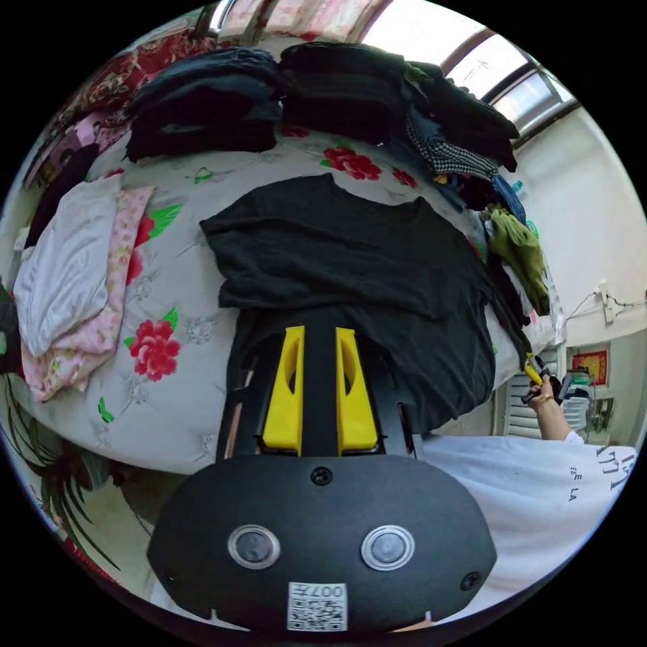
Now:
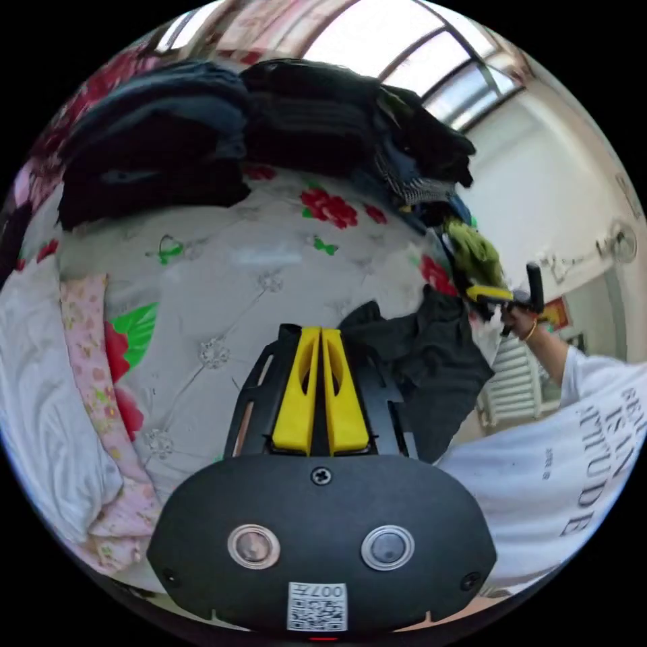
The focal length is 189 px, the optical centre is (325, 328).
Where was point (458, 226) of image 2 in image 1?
[504, 215]
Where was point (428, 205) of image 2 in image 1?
[465, 180]
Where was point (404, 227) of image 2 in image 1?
[437, 197]
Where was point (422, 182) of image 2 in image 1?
[453, 149]
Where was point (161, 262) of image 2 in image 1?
[194, 182]
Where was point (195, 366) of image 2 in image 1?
[190, 243]
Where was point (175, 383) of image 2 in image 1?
[173, 252]
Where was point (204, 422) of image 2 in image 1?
[178, 280]
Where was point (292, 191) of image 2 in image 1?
[319, 146]
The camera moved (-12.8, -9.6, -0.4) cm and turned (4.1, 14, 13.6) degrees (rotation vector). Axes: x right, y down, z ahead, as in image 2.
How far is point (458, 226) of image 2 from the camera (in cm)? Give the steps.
In image 1: (504, 215)
Lens distortion: too large to triangulate
Depth by eye ≈ 59.7 cm
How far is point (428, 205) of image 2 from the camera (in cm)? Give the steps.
In image 1: (465, 180)
Lens distortion: too large to triangulate
Depth by eye ≈ 49.8 cm
